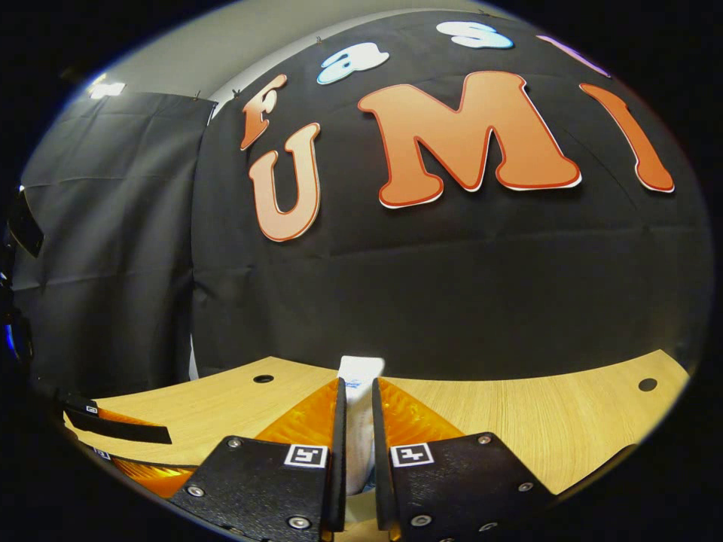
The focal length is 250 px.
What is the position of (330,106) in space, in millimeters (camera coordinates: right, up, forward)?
(-68, 433, 436)

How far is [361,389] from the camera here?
13.0 cm

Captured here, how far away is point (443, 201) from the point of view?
13.74 inches

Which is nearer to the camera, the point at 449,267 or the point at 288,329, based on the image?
the point at 449,267

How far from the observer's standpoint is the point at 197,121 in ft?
2.222

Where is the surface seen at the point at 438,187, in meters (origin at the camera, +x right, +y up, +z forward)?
(0.121, 0.148, 0.347)

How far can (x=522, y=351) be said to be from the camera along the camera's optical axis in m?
0.318

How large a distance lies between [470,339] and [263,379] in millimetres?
450

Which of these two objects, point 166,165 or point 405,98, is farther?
point 166,165

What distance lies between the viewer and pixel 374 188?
1.334ft

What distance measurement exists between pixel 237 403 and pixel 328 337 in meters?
0.258

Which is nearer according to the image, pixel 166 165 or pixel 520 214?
pixel 520 214

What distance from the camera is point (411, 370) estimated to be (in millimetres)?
428

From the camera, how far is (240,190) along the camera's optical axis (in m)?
0.641

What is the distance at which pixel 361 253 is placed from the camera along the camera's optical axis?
0.444m

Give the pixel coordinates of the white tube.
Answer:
(360, 421)

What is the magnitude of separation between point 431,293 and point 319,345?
0.975 ft

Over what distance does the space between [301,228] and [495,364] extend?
493 millimetres
